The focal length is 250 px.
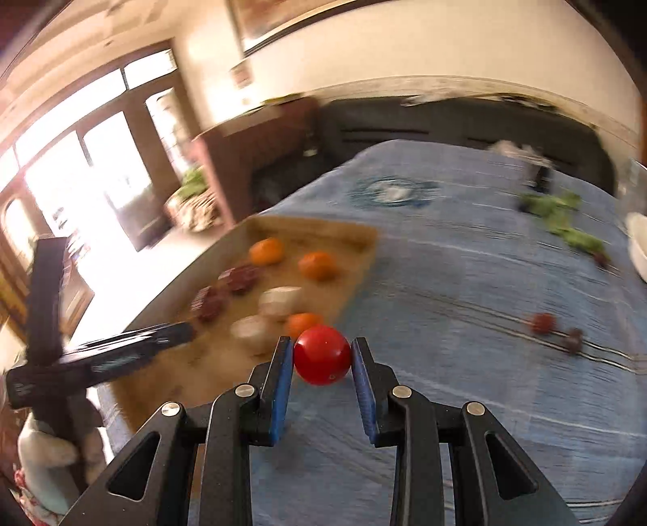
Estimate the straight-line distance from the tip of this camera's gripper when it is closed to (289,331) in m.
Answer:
0.077

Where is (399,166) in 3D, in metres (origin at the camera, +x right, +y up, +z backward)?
(0.170, 0.240, -0.474)

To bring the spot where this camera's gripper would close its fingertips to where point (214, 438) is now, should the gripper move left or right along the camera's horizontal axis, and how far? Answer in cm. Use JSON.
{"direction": "left", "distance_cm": 3.0}

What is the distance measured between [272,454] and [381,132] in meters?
1.513

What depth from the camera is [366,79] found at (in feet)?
4.128

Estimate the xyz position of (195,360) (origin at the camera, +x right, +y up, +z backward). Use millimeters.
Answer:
(-123, -81, -215)

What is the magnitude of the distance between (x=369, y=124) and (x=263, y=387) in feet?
5.106

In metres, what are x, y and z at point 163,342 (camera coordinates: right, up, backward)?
(-0.123, -0.050, -0.164)

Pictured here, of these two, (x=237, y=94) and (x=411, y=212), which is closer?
(x=411, y=212)

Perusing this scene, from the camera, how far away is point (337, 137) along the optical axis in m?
1.436

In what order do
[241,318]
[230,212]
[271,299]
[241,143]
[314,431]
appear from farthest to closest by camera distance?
1. [230,212]
2. [241,143]
3. [241,318]
4. [271,299]
5. [314,431]

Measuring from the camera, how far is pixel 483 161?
1.425 feet

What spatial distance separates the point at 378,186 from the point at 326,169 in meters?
1.213

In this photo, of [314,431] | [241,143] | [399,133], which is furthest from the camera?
[241,143]

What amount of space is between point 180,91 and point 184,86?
0.091 metres

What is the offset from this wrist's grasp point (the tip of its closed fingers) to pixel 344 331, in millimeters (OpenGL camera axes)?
(21, -11, -91)

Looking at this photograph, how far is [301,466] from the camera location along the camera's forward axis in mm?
139

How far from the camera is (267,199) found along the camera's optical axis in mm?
1436

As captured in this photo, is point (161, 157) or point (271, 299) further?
point (161, 157)

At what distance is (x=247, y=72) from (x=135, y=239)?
2325mm

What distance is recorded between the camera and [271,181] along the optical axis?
1330 mm

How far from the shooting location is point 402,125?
1.130 metres

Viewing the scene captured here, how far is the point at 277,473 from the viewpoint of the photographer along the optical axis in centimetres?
13.6

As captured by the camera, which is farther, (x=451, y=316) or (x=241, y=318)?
(x=241, y=318)

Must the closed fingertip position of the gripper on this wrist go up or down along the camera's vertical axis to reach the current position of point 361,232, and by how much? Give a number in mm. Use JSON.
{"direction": "up", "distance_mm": 88}

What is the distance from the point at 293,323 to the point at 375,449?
0.119 meters

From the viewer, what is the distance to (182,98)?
2259 millimetres
